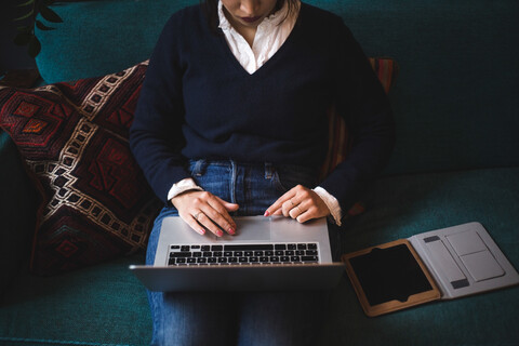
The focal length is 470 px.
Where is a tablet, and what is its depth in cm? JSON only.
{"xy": [389, 278], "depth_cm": 83.3}
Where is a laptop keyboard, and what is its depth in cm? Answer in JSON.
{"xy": [242, 254], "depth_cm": 74.2}
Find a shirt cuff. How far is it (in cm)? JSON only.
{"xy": [330, 204], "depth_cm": 81.8}
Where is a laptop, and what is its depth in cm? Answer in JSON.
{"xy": [242, 257], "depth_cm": 73.9}
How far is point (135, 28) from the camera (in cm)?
100.2
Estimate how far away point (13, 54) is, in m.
1.233
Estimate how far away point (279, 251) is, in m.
0.744
